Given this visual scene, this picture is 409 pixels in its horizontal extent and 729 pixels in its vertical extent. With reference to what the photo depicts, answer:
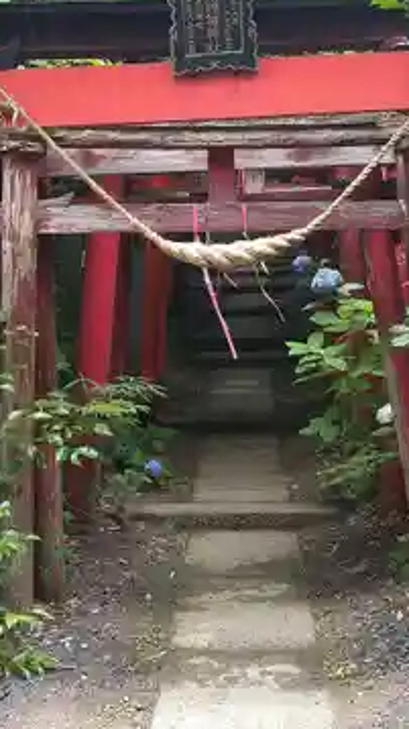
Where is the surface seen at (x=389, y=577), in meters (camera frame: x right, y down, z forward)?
(1.24, 1.41, 6.35)

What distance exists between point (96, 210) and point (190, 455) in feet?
18.7

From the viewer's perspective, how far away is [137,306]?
479 inches

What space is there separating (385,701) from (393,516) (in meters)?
2.83

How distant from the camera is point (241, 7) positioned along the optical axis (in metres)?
4.39

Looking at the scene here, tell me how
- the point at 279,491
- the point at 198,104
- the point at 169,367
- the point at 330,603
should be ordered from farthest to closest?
the point at 169,367
the point at 279,491
the point at 330,603
the point at 198,104

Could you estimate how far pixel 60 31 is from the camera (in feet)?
21.4

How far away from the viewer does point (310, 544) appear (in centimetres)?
743

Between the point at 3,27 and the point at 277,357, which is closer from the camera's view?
the point at 3,27

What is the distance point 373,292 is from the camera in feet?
20.5

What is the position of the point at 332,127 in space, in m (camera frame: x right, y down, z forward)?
(0.69, -1.27, 4.90)

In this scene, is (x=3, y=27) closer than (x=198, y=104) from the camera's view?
No

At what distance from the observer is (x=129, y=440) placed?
31.1 ft

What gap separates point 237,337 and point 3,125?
33.1 feet

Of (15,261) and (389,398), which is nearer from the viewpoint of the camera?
(15,261)

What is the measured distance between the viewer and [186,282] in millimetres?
15675

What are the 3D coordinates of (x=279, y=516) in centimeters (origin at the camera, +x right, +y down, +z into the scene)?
(64, 128, 803)

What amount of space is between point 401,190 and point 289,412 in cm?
666

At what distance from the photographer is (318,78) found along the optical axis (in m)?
4.45

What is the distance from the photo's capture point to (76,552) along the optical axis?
6.99 m

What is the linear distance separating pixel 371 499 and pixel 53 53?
172 inches

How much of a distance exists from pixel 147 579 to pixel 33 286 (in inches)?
96.8

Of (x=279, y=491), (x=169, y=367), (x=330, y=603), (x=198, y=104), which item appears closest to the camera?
(x=198, y=104)
